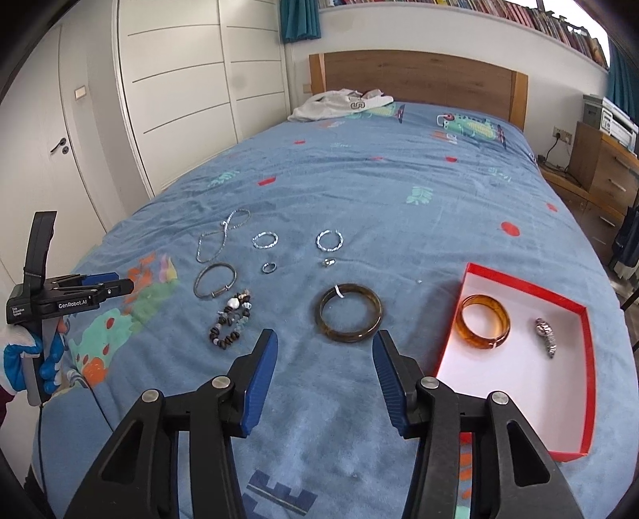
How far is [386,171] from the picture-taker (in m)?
0.561

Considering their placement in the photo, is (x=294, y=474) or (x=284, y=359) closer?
(x=294, y=474)

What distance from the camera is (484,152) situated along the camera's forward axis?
2.512 feet

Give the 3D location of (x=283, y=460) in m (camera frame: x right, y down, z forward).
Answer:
(-0.036, 0.166, 0.168)

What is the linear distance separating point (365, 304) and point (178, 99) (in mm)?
1408

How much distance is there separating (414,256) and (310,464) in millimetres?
287

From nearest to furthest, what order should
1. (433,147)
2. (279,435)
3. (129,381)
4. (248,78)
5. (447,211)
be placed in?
(279,435)
(129,381)
(447,211)
(433,147)
(248,78)

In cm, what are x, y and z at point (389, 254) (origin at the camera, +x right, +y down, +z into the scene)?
(9.1, -2.5, 33.8)

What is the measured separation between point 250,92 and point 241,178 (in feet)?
4.188

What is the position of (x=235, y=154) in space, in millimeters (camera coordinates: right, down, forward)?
(-353, -464, 844)

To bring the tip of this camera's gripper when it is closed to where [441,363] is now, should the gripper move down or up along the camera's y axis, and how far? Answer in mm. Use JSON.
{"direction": "down", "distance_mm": 45}

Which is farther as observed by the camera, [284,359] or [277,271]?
[277,271]

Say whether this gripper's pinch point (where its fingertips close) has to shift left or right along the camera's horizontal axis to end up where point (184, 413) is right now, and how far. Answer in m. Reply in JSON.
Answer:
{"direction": "left", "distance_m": 0.047}

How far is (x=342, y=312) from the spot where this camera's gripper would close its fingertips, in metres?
0.146

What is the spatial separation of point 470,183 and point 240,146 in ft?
3.016

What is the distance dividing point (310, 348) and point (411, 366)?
17.4cm

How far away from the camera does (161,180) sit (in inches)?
39.99

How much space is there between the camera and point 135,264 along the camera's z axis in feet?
1.305

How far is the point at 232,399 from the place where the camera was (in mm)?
70

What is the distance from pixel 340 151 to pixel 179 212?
505 millimetres

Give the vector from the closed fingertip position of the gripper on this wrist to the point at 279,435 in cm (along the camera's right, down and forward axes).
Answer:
(-4.2, 11.1, 5.5)

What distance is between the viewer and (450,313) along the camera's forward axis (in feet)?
0.841

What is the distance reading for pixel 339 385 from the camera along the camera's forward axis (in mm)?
214

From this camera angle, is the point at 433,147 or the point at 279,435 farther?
the point at 433,147

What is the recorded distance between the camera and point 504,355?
211 mm

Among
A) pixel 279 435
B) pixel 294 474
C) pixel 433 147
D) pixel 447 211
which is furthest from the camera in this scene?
pixel 433 147

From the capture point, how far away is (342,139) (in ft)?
2.678
